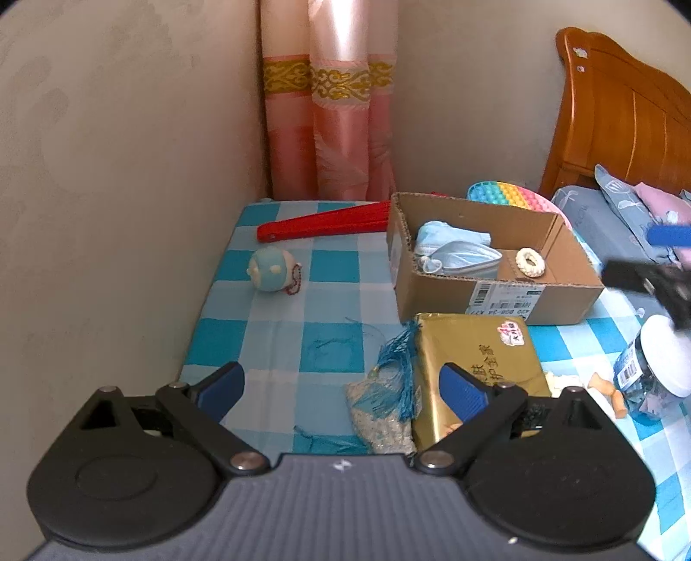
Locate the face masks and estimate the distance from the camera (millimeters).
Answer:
(466, 260), 285 millimeters

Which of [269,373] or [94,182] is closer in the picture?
[94,182]

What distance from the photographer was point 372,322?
0.308 meters

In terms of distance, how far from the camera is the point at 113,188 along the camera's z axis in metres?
0.161

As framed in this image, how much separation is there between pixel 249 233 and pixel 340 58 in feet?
0.934

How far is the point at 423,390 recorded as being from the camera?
0.650 ft

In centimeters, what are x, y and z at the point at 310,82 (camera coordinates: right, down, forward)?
(-5.2, -35.3, 46.3)

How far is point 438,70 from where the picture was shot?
0.845 m

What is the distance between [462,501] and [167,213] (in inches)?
10.89

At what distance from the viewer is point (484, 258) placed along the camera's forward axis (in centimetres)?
28.2

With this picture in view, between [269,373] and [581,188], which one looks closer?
[269,373]

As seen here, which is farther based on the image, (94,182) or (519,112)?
(519,112)

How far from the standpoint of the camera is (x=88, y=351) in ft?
0.465

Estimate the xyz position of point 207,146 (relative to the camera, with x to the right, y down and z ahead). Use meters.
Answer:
(-0.146, -0.157, 0.305)

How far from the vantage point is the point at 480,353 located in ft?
0.675

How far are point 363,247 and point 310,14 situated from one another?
374mm

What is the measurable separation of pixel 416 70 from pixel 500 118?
360 millimetres

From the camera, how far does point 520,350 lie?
0.680ft
